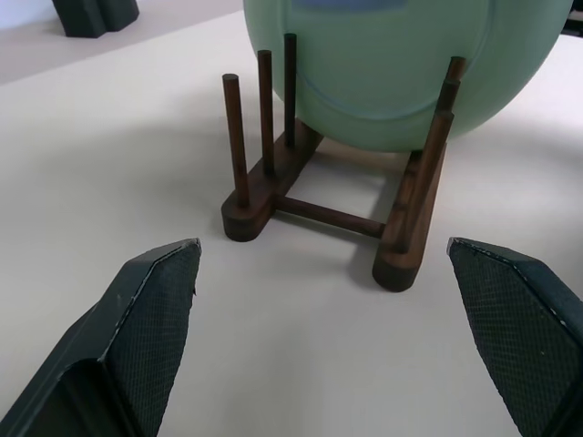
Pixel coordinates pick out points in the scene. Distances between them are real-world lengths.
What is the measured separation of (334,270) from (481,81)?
0.129m

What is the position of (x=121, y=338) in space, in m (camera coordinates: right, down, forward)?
(-0.028, 0.020, 0.059)

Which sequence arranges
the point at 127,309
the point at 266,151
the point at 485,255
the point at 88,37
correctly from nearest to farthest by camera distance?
the point at 127,309, the point at 485,255, the point at 266,151, the point at 88,37

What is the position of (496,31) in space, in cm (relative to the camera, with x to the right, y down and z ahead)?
(9.9, -9.2, 17.4)

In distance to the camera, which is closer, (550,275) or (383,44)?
(550,275)

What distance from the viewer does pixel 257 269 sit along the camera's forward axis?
0.662ft

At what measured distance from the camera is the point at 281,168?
24.5cm

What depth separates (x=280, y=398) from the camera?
0.465 ft

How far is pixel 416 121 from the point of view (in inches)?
8.76

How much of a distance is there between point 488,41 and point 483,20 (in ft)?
0.035

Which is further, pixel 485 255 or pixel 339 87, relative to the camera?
pixel 339 87

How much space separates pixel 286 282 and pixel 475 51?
0.154 metres

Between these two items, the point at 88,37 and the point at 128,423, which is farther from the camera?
the point at 88,37

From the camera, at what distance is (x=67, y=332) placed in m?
0.062

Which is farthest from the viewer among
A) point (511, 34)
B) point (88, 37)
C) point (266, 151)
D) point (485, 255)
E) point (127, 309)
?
point (88, 37)

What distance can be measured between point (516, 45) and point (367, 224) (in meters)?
0.116

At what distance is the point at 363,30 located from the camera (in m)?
0.200

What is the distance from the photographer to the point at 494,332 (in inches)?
3.16

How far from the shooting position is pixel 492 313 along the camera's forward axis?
0.081 metres

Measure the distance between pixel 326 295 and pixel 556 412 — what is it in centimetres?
13.1

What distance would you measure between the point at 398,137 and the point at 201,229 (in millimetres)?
139

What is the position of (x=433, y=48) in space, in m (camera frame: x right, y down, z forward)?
(0.075, -0.091, 0.191)

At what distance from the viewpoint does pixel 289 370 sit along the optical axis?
0.153m
